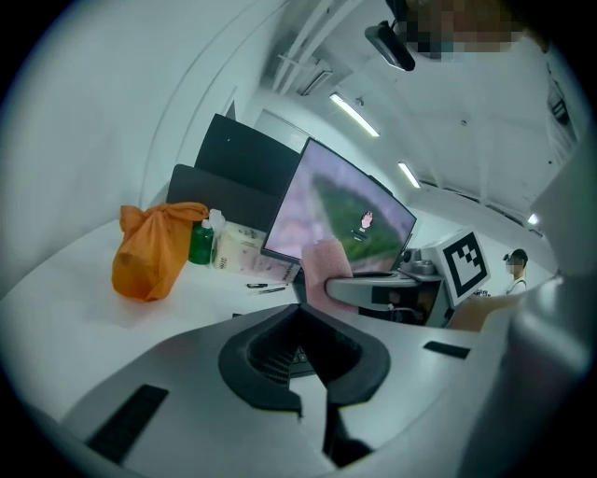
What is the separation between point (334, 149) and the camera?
9.076 feet

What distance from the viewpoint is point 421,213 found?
12.396ft

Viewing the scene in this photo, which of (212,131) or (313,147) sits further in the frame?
(212,131)

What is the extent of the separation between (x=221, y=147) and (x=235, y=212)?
9.95 inches

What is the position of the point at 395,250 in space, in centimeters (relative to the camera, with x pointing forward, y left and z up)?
(50.2, -39.5, -5.8)

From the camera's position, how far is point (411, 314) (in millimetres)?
115

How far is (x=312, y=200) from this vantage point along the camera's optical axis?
13.84 inches

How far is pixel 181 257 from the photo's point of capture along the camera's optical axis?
0.281 metres

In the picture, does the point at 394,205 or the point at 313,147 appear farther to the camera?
the point at 394,205

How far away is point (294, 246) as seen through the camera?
0.379 meters

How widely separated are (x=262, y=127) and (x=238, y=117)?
63.7cm

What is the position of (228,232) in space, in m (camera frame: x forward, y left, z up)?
(0.359, 0.187, 0.009)

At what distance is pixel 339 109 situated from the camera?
2.385 meters

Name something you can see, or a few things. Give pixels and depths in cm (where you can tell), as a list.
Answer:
- green bottle (203,242): 35.6 cm
- orange bag (155,248)

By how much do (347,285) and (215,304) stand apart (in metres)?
0.290

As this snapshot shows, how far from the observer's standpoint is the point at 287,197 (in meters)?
0.333

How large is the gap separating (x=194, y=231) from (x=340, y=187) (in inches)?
16.88

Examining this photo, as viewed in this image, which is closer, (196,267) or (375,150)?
(196,267)
